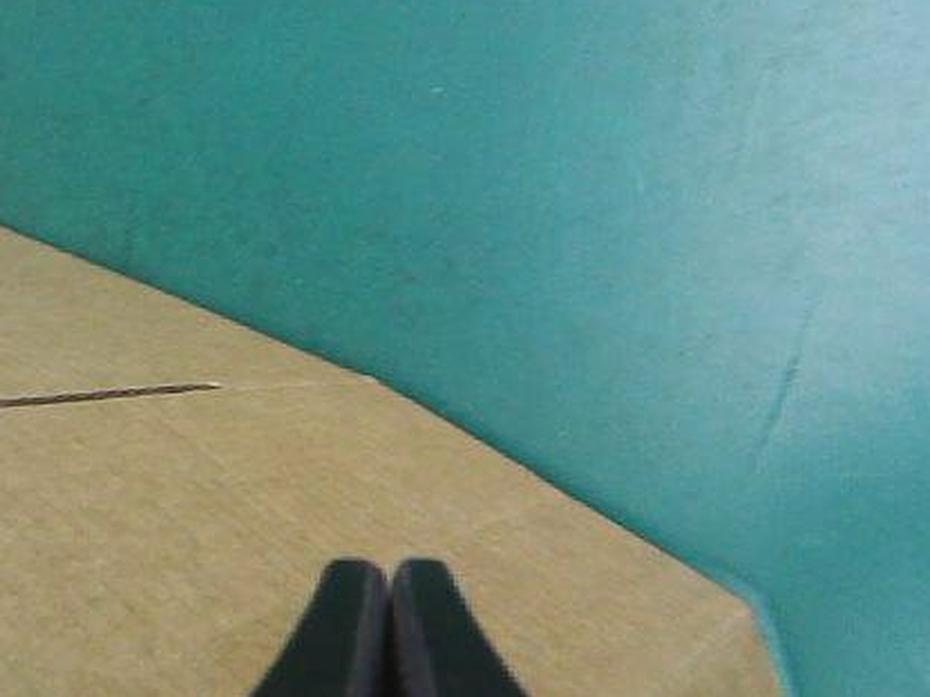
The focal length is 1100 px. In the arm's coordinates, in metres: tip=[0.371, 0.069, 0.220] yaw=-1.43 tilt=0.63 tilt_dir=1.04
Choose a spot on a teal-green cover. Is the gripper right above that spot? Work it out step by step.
Teal-green cover: pixel (680, 173)
Spot straight below the gripper: (691, 511)
Offset right in the image ~ -0.003 m
Offset up in the image ~ 0.075 m
Image right, in the arm's axes = (cos(yaw), sin(yaw)) = (cos(-1.43), sin(-1.43)) = (0.140, -0.990)
Image up, in the arm's axes = (-sin(yaw), cos(yaw)) = (0.990, 0.140)
Move = offset right * image right + offset up * image up = -0.003 * (0.140, -0.990) + 0.075 * (0.990, 0.140) = (0.074, 0.013) m
New position = tip + move = (0.371, 0.069) + (0.074, 0.013) = (0.445, 0.082) m
Distance to move = sqrt(0.074**2 + 0.013**2) = 0.075 m
Lined up (within 0.02 m)? 0.075 >= 0.02, so no
